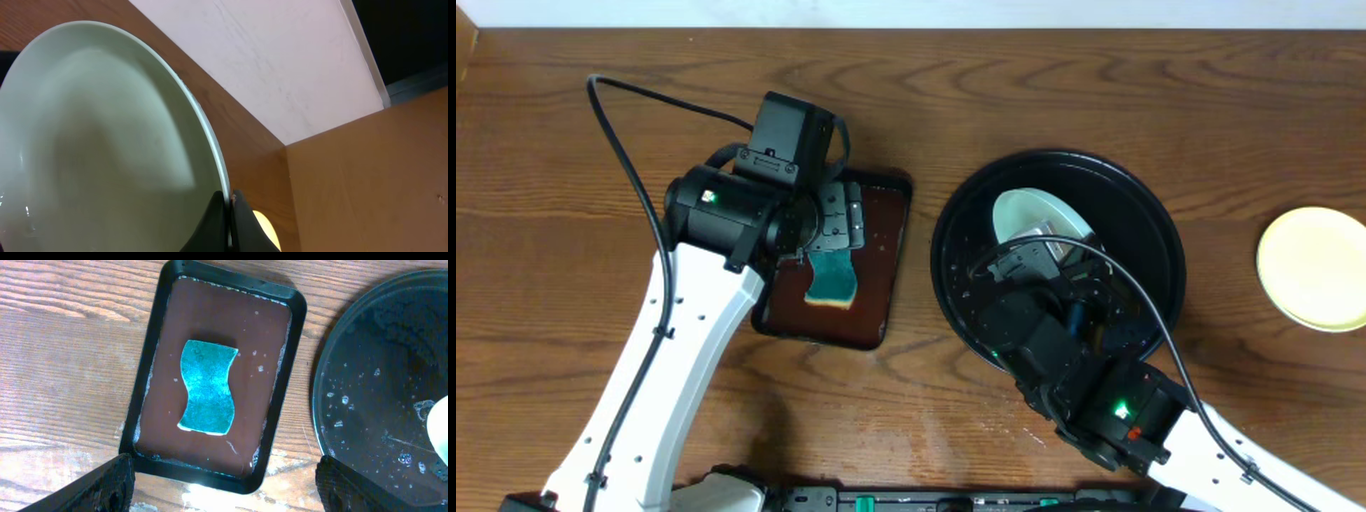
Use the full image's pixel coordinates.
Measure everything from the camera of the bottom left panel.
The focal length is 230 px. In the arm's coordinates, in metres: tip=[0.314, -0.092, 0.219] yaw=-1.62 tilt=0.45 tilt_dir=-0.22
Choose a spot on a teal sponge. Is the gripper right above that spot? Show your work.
Teal sponge: pixel (205, 386)
Where the gripper would land: (212, 409)
Error right in the picture ≈ -0.008 m
Error up in the picture ≈ 0.030 m
Picture right, in the arm's axes = (cos(yaw), sin(yaw)) = (cos(-1.62), sin(-1.62)) = (-0.049, -0.999)
Picture up, in the arm's axes = (-sin(yaw), cos(yaw)) = (0.999, -0.049)
Move = error right * picture right + error up * picture up = -0.008 * (-0.049, -0.999) + 0.030 * (0.999, -0.049) = (0.030, 0.007) m
Goal = tip + move = (0.314, -0.092) + (0.030, 0.007) = (0.344, -0.085) m
Length of the move = sqrt(0.030^2 + 0.007^2) = 0.031 m
Lined up (within 0.02 m)? 0.031 >= 0.02, so no
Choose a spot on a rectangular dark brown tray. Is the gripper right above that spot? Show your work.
Rectangular dark brown tray: pixel (266, 365)
Where the gripper would land: (212, 409)
Error right in the picture ≈ 0.076 m
Error up in the picture ≈ 0.060 m
Picture right, in the arm's axes = (cos(yaw), sin(yaw)) = (cos(-1.62), sin(-1.62)) = (-0.049, -0.999)
Picture up, in the arm's axes = (-sin(yaw), cos(yaw)) = (0.999, -0.049)
Move = error right * picture right + error up * picture up = 0.076 * (-0.049, -0.999) + 0.060 * (0.999, -0.049) = (0.056, -0.079) m
Goal = tip + move = (0.314, -0.092) + (0.056, -0.079) = (0.370, -0.171) m
Length of the move = sqrt(0.056^2 + (-0.079)^2) = 0.097 m
Lined up (within 0.02 m)? 0.097 >= 0.02, so no
